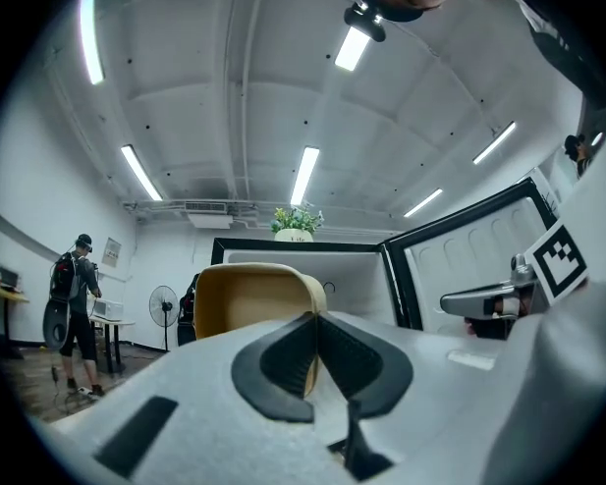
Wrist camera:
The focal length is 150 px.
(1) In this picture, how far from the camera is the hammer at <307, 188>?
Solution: no hammer in view
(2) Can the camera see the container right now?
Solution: yes
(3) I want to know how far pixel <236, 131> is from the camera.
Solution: 1.91 m
